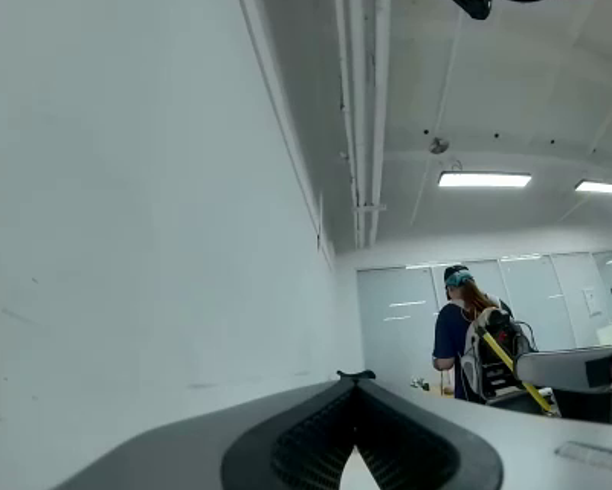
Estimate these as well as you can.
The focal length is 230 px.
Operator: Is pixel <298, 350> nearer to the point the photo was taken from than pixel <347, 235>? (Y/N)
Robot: Y
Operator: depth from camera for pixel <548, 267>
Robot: Pixel <548, 267> sits about 2.34 metres away.
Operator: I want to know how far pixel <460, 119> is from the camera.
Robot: 2.29 metres, roughly.
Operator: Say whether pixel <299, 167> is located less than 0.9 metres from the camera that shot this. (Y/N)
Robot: N
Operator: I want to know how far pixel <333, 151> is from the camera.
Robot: Depth: 2.73 metres.
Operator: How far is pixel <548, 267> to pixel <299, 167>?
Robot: 3.88 metres
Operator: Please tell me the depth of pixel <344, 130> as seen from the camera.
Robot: Close to 2.53 metres.
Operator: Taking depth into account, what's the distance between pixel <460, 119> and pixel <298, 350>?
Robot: Looks like 3.07 metres.
